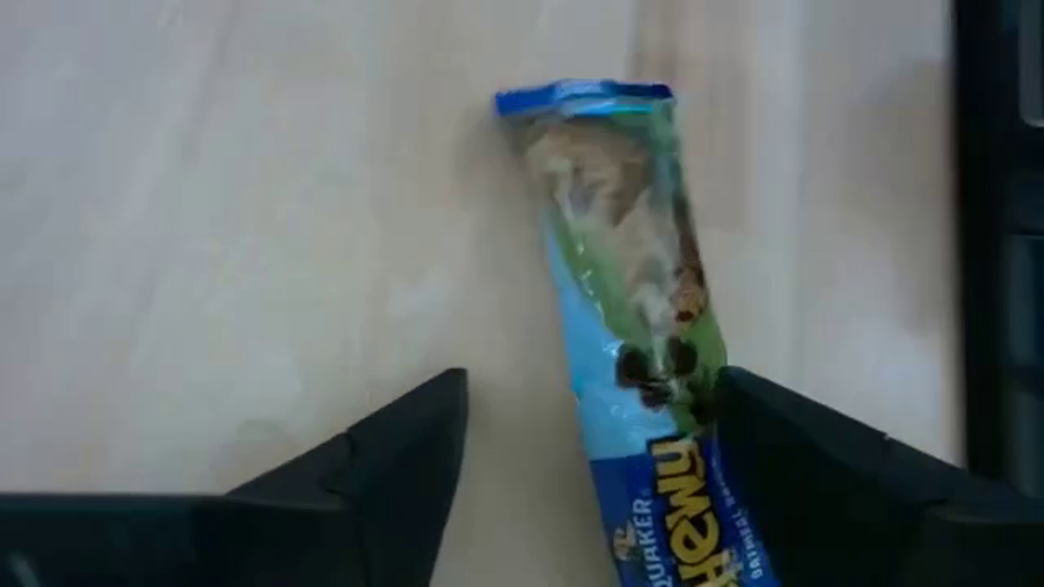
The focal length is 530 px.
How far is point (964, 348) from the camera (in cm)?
14.1
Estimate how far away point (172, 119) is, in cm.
11.9
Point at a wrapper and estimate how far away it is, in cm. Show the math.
Position in the image: (592, 127)
Edges: (567, 353), (714, 322)
Span in the image = sqrt((714 - 567)^2 + (353 - 322)^2) = 150 px
True span ≈ 3.1 cm
Distance from the camera = focal length * true span / span in the image = 530 * 3.1 / 150 = 11.0 cm
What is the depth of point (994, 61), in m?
0.14
